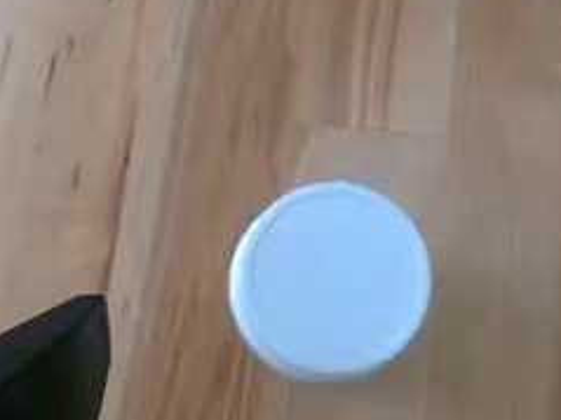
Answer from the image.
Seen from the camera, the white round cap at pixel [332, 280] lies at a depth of 138mm.
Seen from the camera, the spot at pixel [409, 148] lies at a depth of 213mm.
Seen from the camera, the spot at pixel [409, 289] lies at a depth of 137mm.
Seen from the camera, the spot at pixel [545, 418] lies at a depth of 200mm.
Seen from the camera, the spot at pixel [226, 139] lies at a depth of 214mm.
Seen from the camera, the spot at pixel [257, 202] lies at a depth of 210mm.
